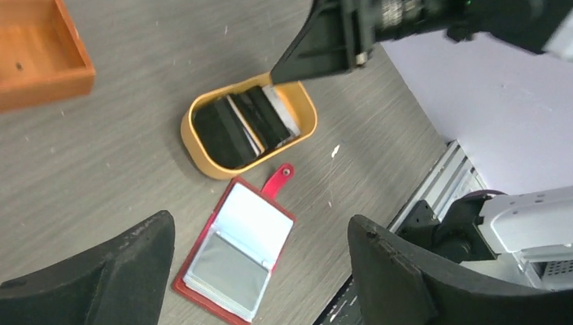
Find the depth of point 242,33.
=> Approximately 530mm.
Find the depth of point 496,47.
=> Approximately 636mm.
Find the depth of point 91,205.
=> Approximately 345mm.
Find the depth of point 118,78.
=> Approximately 400mm.
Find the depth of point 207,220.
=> Approximately 409mm.
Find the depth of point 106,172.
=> Approximately 363mm.
